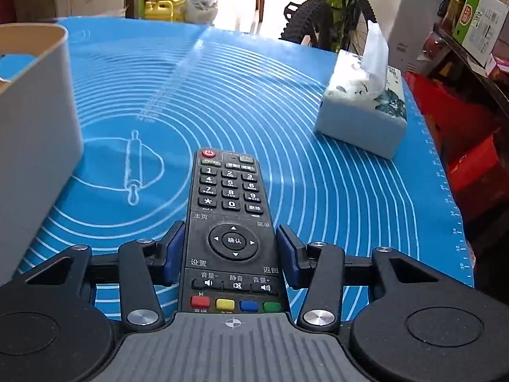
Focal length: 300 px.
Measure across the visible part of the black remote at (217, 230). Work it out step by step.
Real size ~ 3.8 cm
Edges: (186, 229), (274, 232)
Size in the image = sqrt((274 - 186)**2 + (232 - 229)**2) = 88 px
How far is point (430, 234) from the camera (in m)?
0.223
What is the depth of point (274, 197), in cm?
24.0
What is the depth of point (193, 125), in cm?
29.4
